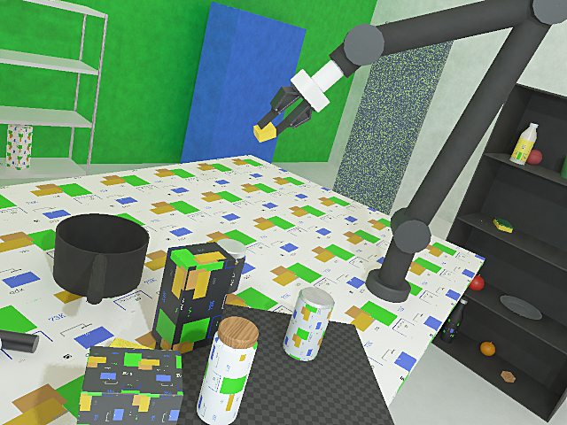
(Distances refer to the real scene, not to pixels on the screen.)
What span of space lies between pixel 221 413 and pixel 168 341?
0.554ft

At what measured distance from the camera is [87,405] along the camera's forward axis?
1.549ft

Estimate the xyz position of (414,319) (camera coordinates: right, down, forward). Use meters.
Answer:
(0.307, 0.251, 1.121)

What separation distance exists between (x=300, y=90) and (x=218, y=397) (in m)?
0.655

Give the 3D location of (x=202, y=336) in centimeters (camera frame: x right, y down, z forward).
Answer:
(-13.8, 21.1, 81.5)

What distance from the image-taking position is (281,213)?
1.526 m

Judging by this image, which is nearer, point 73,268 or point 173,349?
point 173,349

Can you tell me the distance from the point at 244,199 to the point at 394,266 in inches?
23.20

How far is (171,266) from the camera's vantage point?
76.0cm

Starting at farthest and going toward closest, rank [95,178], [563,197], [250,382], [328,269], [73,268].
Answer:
1. [563,197]
2. [95,178]
3. [328,269]
4. [73,268]
5. [250,382]

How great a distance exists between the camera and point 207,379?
659 millimetres

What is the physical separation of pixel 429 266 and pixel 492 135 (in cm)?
83.3

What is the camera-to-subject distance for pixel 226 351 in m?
0.629

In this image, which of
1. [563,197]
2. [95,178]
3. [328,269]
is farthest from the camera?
[563,197]

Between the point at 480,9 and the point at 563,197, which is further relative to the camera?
the point at 563,197

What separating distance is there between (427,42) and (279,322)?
2.169 feet

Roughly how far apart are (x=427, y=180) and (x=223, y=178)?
81.4 centimetres

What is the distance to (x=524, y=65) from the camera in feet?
3.220

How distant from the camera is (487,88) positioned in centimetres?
100.6

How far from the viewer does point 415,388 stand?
1.892 meters

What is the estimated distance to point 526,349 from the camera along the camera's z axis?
7.170ft

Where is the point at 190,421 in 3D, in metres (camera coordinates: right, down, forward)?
(-0.133, 0.296, 0.677)
